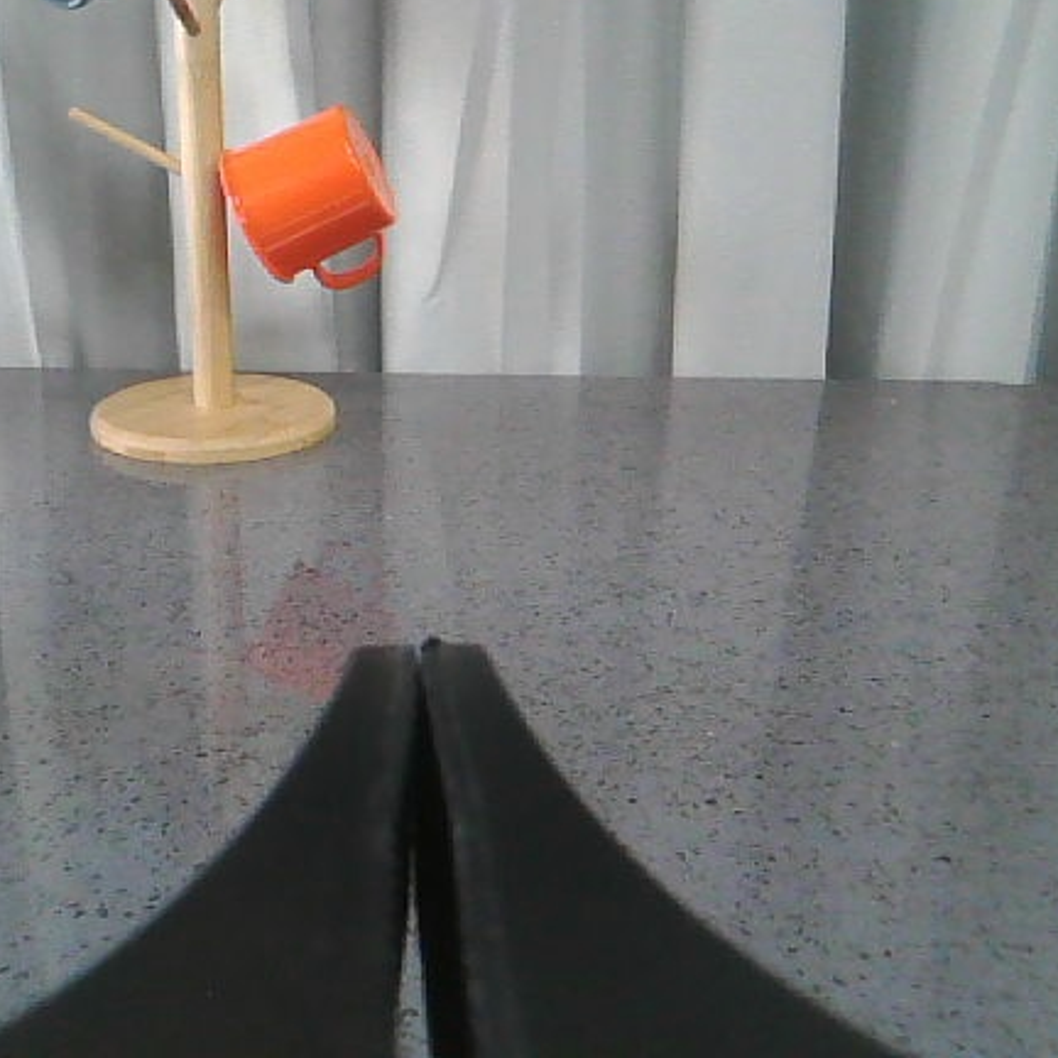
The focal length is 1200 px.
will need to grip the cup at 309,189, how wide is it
approximately 7.8 centimeters
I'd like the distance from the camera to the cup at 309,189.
approximately 59.5 centimeters
